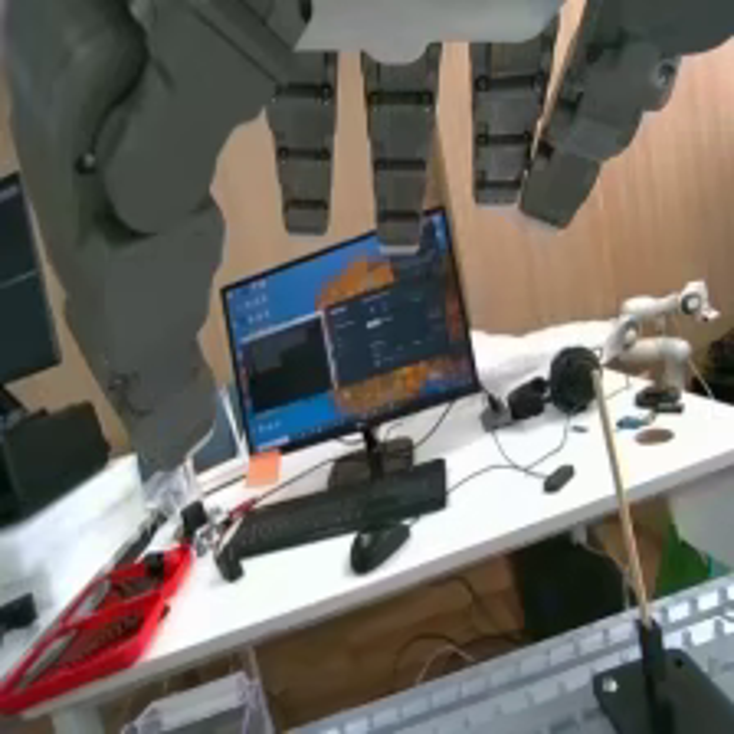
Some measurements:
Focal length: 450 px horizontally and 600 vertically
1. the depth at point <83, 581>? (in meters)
0.971
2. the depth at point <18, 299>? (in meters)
0.982
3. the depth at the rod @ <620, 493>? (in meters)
0.284
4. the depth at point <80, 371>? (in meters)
2.705
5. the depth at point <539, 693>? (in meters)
0.333
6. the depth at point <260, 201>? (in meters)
2.699
